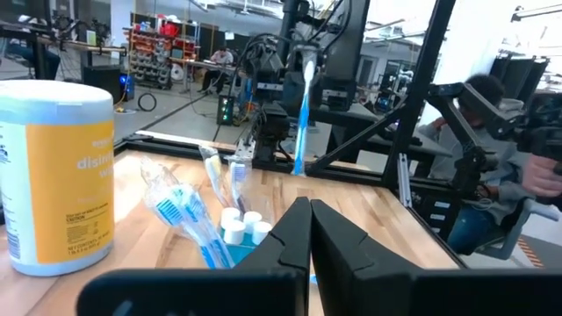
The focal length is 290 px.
depth from camera for the point at 391,175
No need to be exact.
72 centimeters
depth from camera for the point at 54,110
No need to be exact.
25 centimeters
depth from camera for the point at 291,245
No need to be exact.
7 centimeters
depth from camera for the point at 403,218
No need to be exact.
60 centimeters
